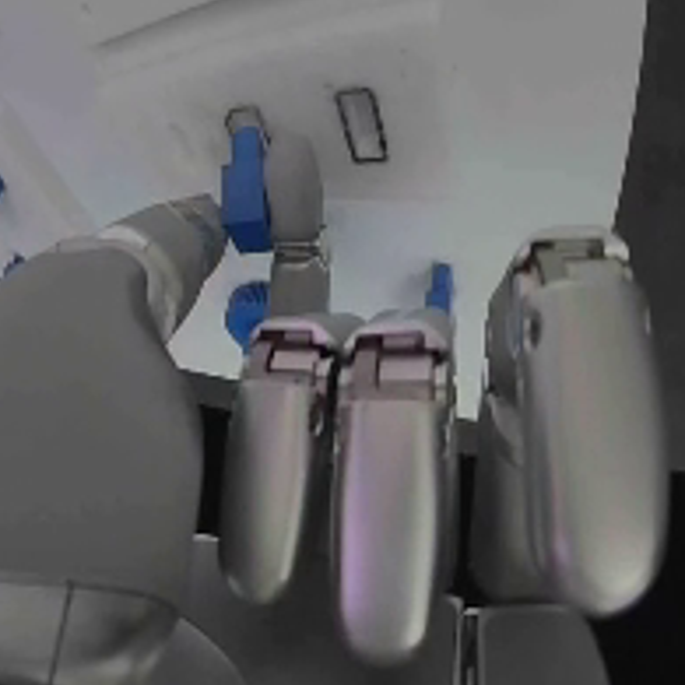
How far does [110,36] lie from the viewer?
0.406 feet

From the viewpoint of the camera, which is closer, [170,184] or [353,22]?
[353,22]

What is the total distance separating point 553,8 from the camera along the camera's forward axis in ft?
0.345

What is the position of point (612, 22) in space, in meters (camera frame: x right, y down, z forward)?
(0.072, -0.060, 0.104)

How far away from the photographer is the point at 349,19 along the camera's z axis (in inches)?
4.48

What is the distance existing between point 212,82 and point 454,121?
0.074 metres

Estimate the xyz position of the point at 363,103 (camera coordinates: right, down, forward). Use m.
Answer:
(0.008, -0.053, 0.129)

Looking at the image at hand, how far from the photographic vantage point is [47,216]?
0.205 meters

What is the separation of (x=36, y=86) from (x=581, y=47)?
0.194 metres

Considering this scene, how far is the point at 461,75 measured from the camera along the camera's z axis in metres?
0.125

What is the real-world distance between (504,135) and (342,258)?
82 mm

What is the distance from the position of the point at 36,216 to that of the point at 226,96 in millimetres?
141

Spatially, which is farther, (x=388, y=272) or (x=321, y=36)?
(x=388, y=272)

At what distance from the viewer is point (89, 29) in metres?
0.123

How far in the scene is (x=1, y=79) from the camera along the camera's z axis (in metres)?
0.153

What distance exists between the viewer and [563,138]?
0.438 feet

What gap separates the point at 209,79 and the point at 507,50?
0.087 meters

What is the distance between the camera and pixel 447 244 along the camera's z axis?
179 millimetres

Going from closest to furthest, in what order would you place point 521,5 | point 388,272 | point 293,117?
point 521,5 → point 293,117 → point 388,272

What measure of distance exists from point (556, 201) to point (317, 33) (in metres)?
0.090

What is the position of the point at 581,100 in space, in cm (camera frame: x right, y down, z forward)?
(7.0, -5.1, 12.3)

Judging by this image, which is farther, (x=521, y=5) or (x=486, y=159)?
(x=486, y=159)

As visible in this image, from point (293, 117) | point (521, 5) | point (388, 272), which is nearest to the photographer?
point (521, 5)
